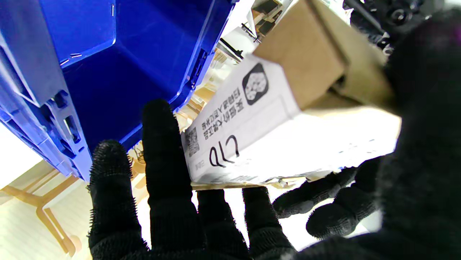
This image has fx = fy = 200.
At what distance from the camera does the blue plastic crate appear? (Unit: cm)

27.2 cm

